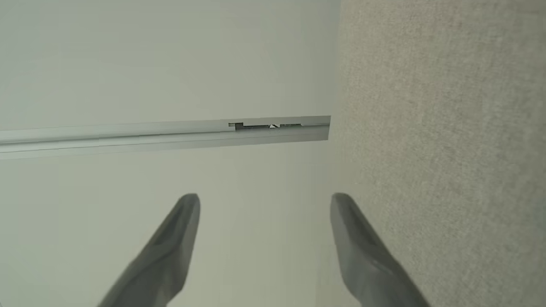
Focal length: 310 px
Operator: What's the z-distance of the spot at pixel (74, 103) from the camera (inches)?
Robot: I'd estimate 26.8in.
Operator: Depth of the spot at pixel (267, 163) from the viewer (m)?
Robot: It's about 0.801m away.
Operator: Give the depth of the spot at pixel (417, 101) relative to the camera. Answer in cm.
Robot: Estimated at 18.6cm.
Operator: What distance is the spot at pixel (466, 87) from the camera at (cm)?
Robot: It's roughly 14.8cm from the lens.
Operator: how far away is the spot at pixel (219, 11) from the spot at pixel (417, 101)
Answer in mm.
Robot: Looks like 560mm.
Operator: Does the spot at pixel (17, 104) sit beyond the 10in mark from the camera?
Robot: yes
